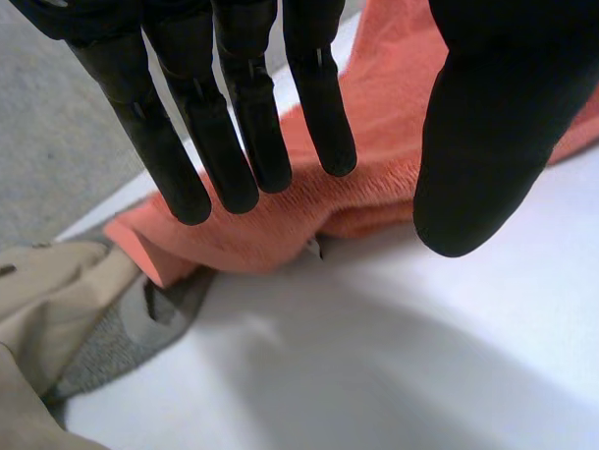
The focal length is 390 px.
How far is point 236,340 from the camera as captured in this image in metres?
0.206

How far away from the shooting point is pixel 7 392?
18.7 cm

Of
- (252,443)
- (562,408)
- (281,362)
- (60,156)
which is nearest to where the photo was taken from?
(562,408)

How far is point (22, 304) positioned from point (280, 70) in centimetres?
64.3

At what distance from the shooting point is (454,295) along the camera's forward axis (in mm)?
162

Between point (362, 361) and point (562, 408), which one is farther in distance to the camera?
point (362, 361)

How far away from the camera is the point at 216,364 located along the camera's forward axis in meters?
0.199

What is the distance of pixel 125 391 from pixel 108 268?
0.298 feet

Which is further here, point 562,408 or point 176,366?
point 176,366

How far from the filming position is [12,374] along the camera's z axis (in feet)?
0.634

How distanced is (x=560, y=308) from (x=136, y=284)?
23.6 cm

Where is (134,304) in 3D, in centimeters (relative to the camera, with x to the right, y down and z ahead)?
(-10.1, 4.9, 23.6)

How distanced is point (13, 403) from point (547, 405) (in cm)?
23.1

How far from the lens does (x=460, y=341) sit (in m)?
0.145

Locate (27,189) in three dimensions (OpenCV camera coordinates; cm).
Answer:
(-41.0, -5.4, 58.1)

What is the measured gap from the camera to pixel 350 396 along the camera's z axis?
15.0 centimetres

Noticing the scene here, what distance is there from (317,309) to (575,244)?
0.116 metres

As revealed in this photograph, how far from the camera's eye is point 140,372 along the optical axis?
22.3 cm

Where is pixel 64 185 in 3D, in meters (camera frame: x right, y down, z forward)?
(-0.369, -0.062, 0.607)

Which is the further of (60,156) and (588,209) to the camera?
(60,156)

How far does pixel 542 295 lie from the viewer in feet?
0.468

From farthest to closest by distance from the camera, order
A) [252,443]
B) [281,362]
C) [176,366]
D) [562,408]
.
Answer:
[176,366] → [281,362] → [252,443] → [562,408]

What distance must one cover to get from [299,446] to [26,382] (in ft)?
0.503
